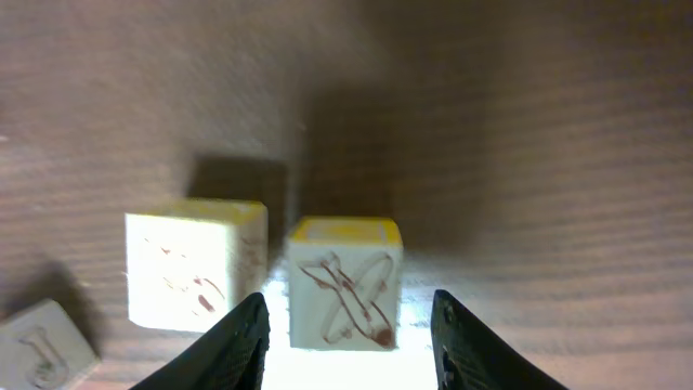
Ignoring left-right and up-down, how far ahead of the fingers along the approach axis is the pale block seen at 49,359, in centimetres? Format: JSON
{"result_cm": 1}

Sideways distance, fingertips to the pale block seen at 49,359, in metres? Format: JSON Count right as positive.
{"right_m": -0.10}

